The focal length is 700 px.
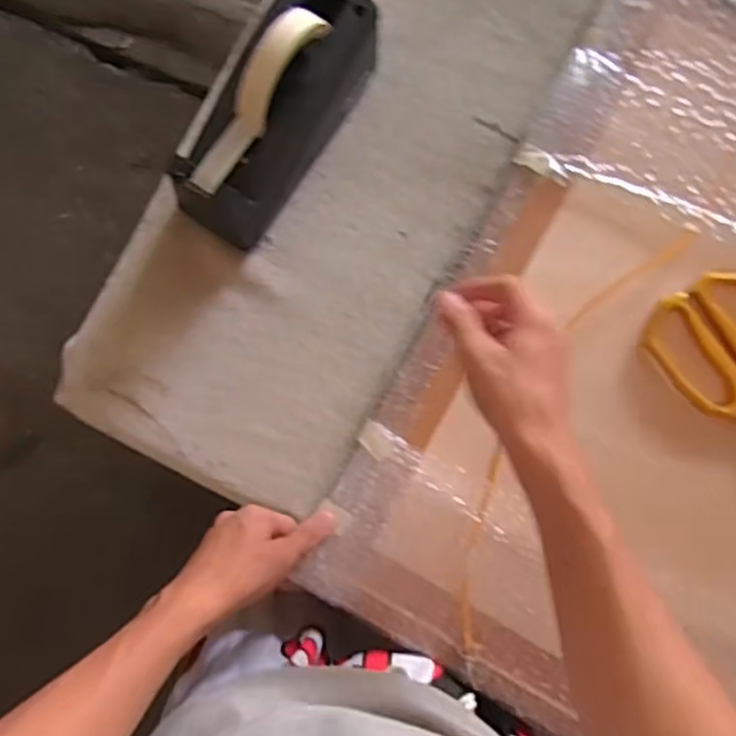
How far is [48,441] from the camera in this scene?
4.556ft

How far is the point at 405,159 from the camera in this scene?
1.997 feet

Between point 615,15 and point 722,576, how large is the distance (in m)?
0.467

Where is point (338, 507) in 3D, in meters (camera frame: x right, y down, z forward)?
(-0.023, 0.109, 0.551)

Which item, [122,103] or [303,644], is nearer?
[303,644]

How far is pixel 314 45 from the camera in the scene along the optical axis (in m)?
0.526

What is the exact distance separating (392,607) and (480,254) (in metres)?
0.285

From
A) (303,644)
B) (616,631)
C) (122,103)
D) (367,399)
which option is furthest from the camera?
(122,103)

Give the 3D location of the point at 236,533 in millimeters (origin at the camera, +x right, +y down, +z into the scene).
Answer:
(-96, 120, 510)

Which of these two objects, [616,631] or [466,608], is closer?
[616,631]

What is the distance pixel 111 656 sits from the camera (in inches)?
16.18

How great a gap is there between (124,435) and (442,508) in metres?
0.270

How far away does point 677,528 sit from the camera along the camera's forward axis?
555mm

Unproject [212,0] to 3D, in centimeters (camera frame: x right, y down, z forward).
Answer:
(-33.4, -78.6, 147.3)

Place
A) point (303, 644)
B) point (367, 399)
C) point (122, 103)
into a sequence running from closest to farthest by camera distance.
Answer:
1. point (303, 644)
2. point (367, 399)
3. point (122, 103)

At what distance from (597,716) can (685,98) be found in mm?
480

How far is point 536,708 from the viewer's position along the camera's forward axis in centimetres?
52.7

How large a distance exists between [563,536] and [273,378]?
0.280 m

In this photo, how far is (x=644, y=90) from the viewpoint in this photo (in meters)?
0.587

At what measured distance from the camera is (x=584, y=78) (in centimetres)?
59.3

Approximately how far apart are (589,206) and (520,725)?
410mm

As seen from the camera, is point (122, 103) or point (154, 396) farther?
point (122, 103)

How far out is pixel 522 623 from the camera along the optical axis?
53.7cm
